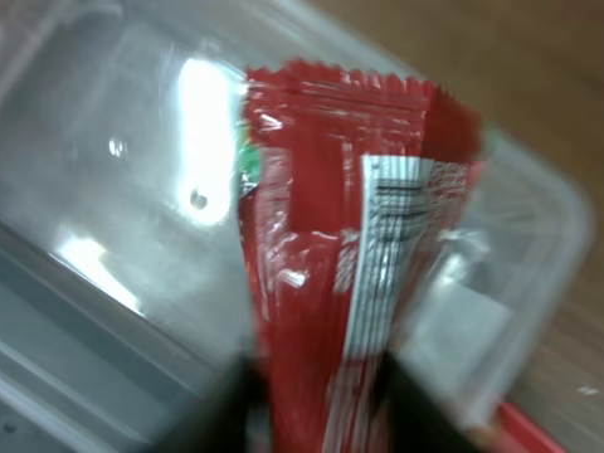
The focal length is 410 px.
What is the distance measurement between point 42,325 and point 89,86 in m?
0.157

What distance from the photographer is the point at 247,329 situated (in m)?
0.262

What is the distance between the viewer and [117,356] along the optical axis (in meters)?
0.261

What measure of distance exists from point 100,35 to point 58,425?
0.252 metres

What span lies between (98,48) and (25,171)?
3.67 inches

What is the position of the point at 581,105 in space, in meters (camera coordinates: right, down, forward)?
(0.184, -0.080, 0.258)

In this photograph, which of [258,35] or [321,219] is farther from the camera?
[258,35]

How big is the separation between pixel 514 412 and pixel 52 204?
1.032ft

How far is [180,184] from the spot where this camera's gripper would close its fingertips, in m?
0.198

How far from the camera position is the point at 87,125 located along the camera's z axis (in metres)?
0.270

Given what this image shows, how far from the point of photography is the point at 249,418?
7.2cm

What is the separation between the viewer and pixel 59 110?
0.890ft

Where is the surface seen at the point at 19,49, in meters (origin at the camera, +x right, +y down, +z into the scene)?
(-0.183, -0.115, 0.272)

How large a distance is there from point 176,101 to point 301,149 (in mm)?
214

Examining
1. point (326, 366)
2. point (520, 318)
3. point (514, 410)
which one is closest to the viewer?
point (326, 366)

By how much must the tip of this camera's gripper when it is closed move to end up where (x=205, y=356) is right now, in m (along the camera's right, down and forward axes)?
(-0.064, 0.049, 0.166)

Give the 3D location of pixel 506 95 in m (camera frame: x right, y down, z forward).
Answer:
(0.134, -0.086, 0.261)

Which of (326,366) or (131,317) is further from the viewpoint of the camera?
(131,317)

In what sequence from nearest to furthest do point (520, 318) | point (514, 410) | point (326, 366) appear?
point (326, 366) → point (514, 410) → point (520, 318)

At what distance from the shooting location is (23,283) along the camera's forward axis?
10.50 inches

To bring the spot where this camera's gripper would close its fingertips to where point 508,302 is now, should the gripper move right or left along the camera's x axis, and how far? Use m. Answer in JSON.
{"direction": "right", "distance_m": 0.130}

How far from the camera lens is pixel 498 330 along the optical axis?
256mm

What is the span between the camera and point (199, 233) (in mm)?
264

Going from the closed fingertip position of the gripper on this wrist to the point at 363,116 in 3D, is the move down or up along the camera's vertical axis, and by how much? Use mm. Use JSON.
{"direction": "up", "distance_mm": 56}

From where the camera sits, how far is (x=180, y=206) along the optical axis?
26.5 cm

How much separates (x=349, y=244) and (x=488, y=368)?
224 mm

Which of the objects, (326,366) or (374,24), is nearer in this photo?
(326,366)
